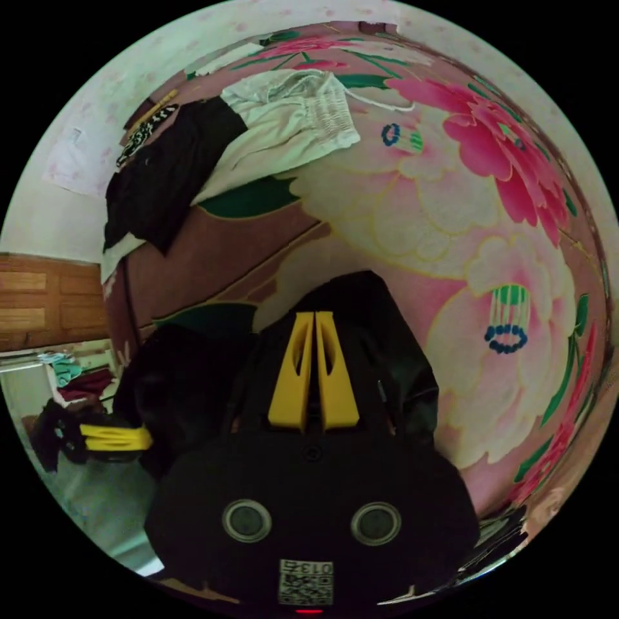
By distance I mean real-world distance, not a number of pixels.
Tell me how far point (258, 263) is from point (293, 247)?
44 millimetres

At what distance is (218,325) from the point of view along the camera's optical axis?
0.671ft

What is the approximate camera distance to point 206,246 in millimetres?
206

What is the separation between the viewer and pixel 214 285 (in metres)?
0.20

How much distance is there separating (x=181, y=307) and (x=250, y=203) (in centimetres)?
16.7

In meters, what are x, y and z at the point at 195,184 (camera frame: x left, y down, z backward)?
(0.175, -0.200, -0.201)

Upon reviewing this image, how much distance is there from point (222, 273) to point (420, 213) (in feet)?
0.82

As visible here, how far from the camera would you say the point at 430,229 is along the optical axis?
16.9 cm

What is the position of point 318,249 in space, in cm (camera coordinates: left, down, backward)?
(-0.9, -7.1, -18.8)

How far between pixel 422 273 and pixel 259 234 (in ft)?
0.63

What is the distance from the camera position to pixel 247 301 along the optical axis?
0.653 ft

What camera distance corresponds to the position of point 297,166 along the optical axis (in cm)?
18.9

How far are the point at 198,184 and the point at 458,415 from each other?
49.3 cm

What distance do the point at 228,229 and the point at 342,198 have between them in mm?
146

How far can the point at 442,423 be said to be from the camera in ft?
0.55

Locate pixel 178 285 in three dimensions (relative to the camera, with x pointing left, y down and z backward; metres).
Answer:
(0.185, -0.041, -0.213)

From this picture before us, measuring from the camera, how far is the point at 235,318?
20.1cm

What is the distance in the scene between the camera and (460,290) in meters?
0.17
